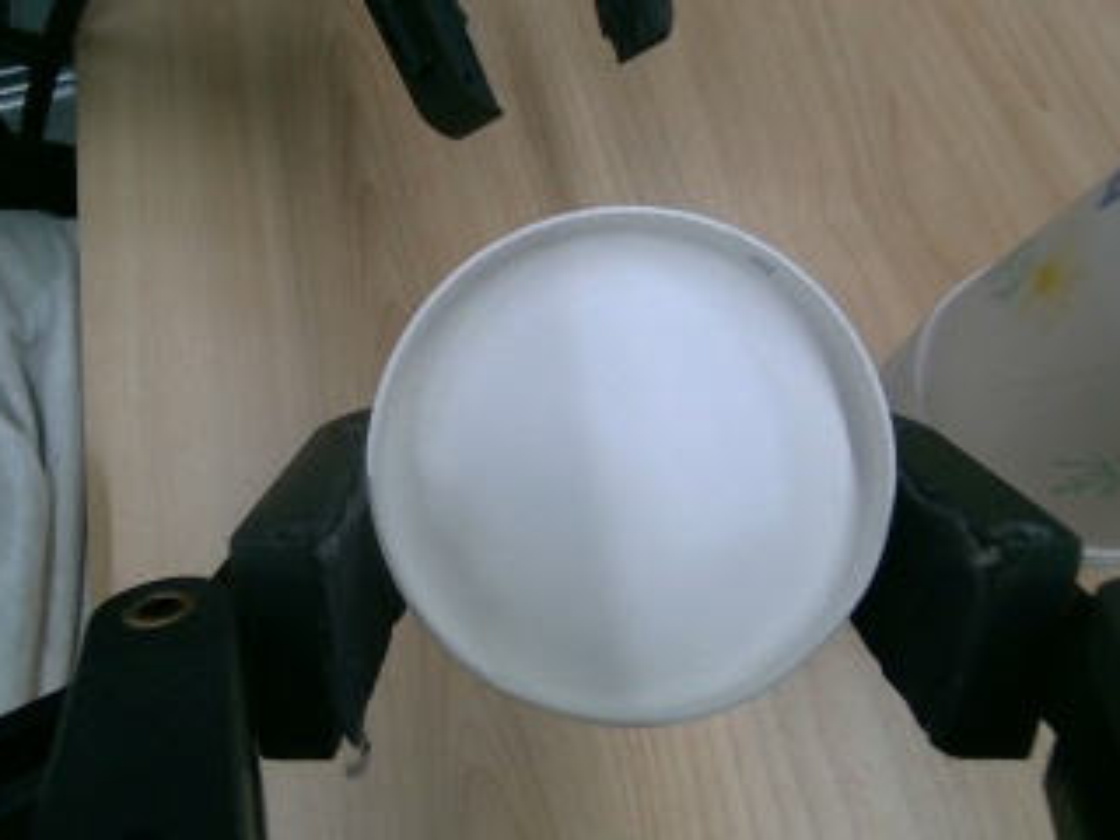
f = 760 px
the paper cup at <631, 463> breadth (cm): 5.4
viewer distance to the paper cup at <631, 463> (cm): 8.1
